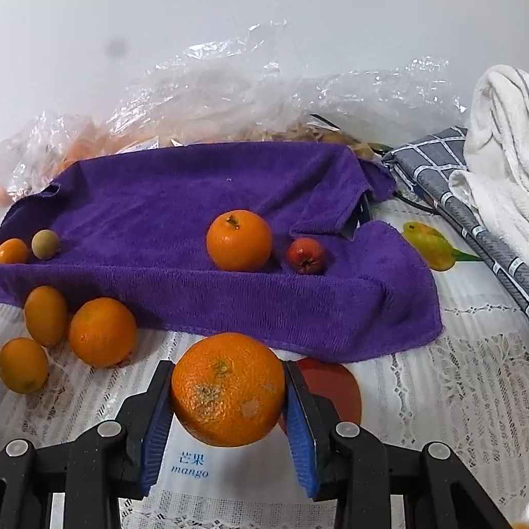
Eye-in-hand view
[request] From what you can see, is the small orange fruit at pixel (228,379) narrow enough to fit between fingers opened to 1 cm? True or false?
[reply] false
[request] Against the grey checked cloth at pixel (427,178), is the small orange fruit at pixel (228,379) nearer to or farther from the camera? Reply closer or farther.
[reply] closer
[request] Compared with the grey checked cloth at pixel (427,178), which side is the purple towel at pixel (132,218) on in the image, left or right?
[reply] left
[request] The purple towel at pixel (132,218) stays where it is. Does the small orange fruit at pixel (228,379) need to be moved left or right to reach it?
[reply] left
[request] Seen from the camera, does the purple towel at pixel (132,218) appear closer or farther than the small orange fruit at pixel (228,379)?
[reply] farther
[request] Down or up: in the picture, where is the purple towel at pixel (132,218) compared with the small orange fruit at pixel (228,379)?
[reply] up
